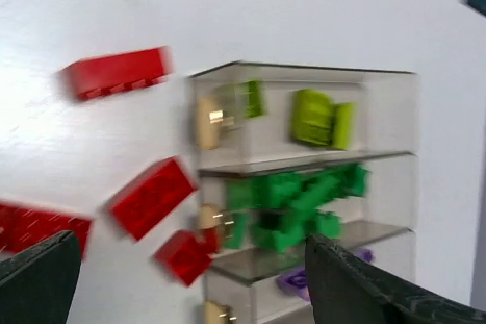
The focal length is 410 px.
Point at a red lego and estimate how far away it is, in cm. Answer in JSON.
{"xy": [105, 76], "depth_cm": 26.2}
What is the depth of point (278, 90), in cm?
38.3
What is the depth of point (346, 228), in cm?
43.4
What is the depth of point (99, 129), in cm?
29.4
